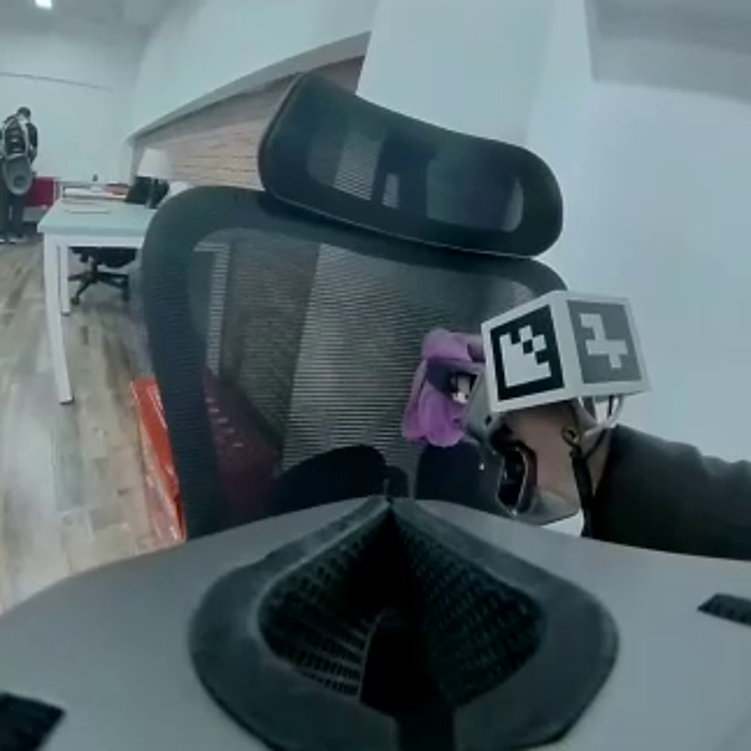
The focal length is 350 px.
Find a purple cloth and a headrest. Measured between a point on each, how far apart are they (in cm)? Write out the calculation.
Purple cloth: pixel (435, 415), depth ≈ 35.1 cm
Headrest: pixel (356, 163), depth ≈ 34.3 cm
Gap in the image plane ≈ 27.2 cm
Depth gap = 35.1 - 34.3 = 0.8 cm
Straight-line distance = sqrt(gap in the image plane^2 + depth gap^2) = sqrt(27.2^2 + 0.8^2) = 27.2 cm
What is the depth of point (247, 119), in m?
1.455
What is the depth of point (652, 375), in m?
0.492
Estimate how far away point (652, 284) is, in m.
0.487
